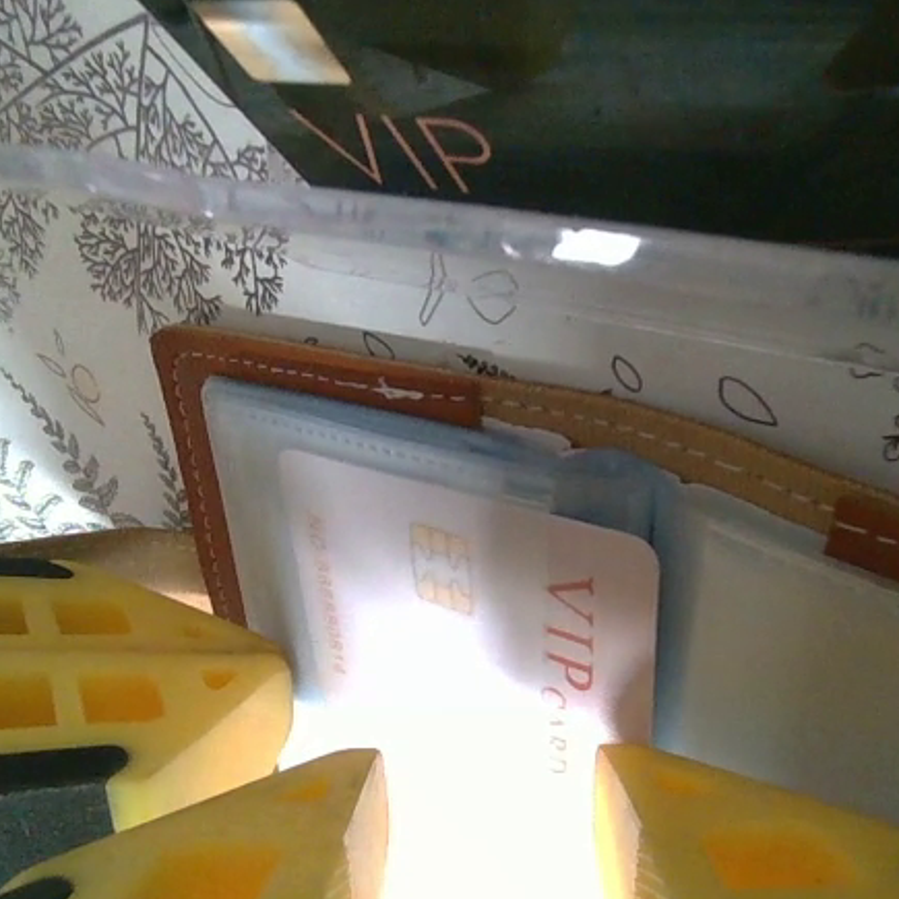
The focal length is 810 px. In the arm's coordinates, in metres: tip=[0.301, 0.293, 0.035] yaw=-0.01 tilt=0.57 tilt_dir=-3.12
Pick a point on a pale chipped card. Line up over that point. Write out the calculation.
Pale chipped card: at (476, 600)
Where the gripper would land: (535, 727)
Gap right in the picture ≈ -0.008 m
Gap up in the picture ≈ 0.016 m
Picture right, in the arm's axes = (cos(yaw), sin(yaw)) = (cos(-0.01), sin(-0.01)) = (1.000, -0.010)
Picture up, in the arm's axes = (-sin(yaw), cos(yaw)) = (0.010, 1.000)
Move = gap right · picture right + gap up · picture up = -0.008 · (1.000, -0.010) + 0.016 · (0.010, 1.000) = (-0.008, 0.016) m
Goal = tip + move = (0.301, 0.293) + (-0.008, 0.016) = (0.293, 0.309) m
Length of the move = √((-0.008)² + 0.016²) = 0.018 m
Lined up before the move (within 0.02 m)? 0.018 < 0.02, so yes
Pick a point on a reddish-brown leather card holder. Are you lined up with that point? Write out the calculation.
Reddish-brown leather card holder: at (331, 383)
Where the gripper would land: (535, 727)
Gap right in the picture ≈ -0.035 m
Gap up in the picture ≈ 0.037 m
Picture right, in the arm's axes = (cos(yaw), sin(yaw)) = (cos(-0.01), sin(-0.01)) = (1.000, -0.010)
Picture up, in the arm's axes = (-sin(yaw), cos(yaw)) = (0.010, 1.000)
Move = gap right · picture right + gap up · picture up = -0.035 · (1.000, -0.010) + 0.037 · (0.010, 1.000) = (-0.035, 0.037) m
Goal = tip + move = (0.301, 0.293) + (-0.035, 0.037) = (0.266, 0.330) m
Length of the move = √((-0.035)² + 0.037²) = 0.051 m
Lined up (within 0.02 m)? 0.051 ≥ 0.02, so no
